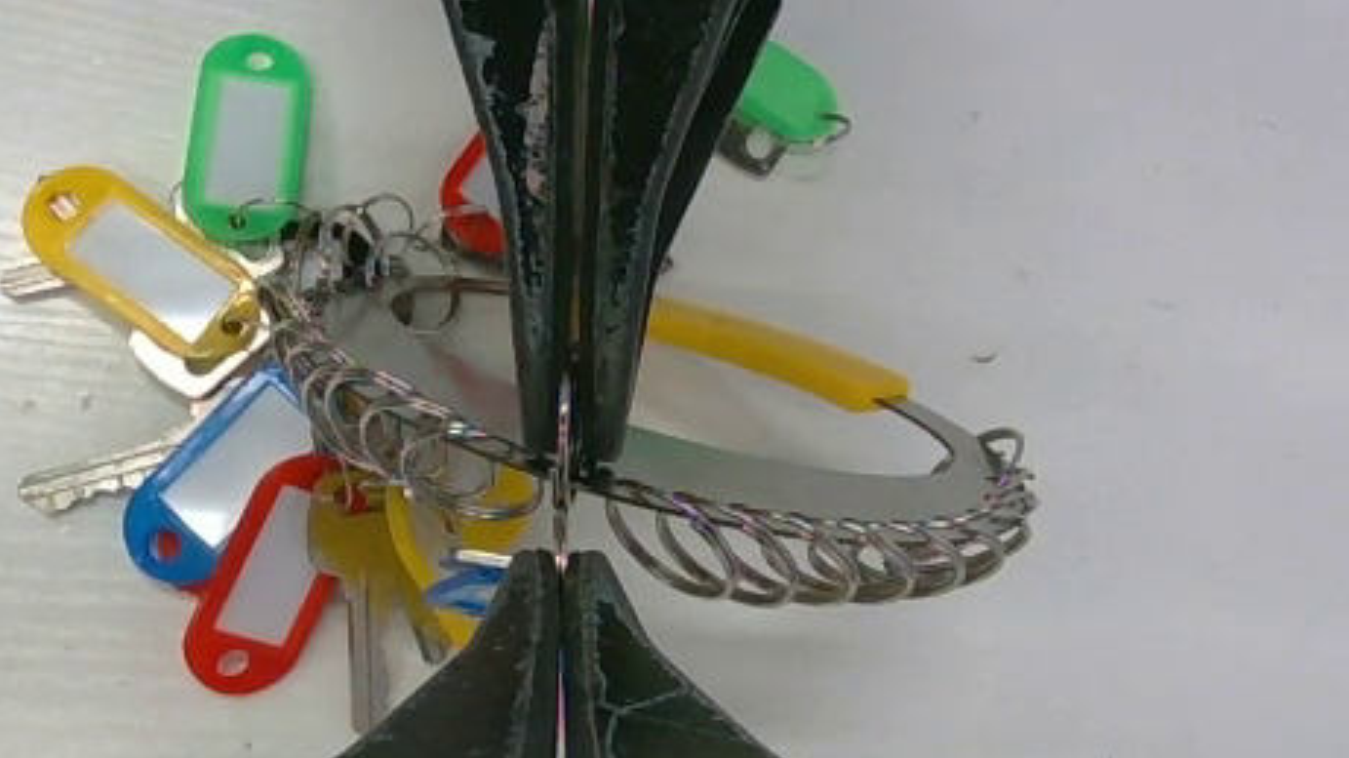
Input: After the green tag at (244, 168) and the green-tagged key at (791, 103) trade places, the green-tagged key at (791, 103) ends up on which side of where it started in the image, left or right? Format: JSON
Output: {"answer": "left"}
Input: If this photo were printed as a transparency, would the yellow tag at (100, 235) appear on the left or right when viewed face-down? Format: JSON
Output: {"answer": "right"}
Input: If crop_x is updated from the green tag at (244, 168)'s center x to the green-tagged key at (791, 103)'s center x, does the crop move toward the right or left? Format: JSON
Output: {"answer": "right"}
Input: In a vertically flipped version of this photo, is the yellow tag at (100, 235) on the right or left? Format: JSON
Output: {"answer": "left"}
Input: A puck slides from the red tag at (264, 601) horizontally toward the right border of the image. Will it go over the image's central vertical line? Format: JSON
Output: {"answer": "yes"}
